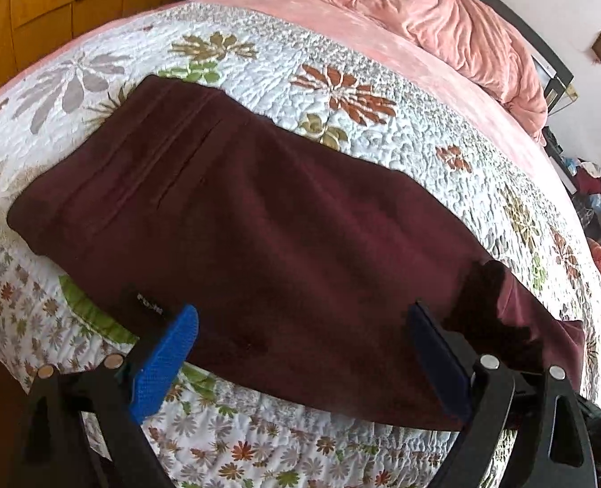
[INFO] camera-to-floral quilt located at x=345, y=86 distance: 0.36 metres
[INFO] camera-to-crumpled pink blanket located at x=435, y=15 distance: 0.76 metres
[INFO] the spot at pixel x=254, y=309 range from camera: 0.15 metres
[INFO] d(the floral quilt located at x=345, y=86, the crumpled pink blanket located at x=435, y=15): 0.98 metres
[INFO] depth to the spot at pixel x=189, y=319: 0.10 metres
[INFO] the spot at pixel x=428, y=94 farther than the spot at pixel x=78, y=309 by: 0.39 metres
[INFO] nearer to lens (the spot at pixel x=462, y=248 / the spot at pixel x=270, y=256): The spot at pixel x=270, y=256
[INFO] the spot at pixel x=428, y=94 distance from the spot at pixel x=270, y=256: 0.60 metres
